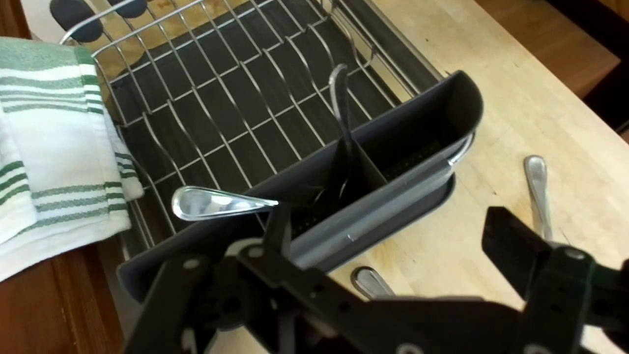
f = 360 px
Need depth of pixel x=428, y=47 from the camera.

48.8 cm or so.

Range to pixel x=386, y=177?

It's 36.7 cm away.

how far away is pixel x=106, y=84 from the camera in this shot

45.2 cm or so.

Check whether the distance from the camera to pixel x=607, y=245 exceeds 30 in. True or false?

false

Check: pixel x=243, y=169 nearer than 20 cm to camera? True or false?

false

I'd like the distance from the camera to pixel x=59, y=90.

Roughly 33.7 cm.

